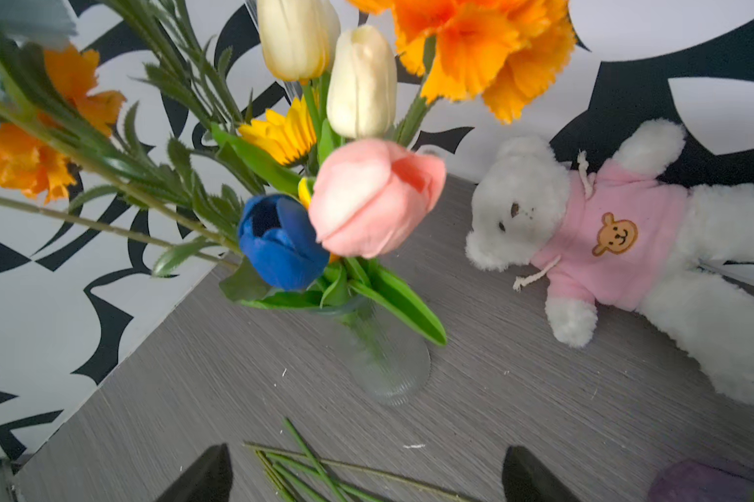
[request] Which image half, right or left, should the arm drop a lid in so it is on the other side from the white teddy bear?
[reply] left
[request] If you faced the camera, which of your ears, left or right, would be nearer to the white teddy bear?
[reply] left
